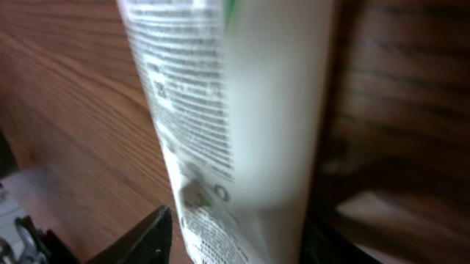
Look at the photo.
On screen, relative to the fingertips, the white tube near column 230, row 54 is higher.
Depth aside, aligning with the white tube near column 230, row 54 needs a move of 0.000 metres to the left and 0.063 metres up.
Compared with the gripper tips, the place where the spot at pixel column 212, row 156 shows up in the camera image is higher.
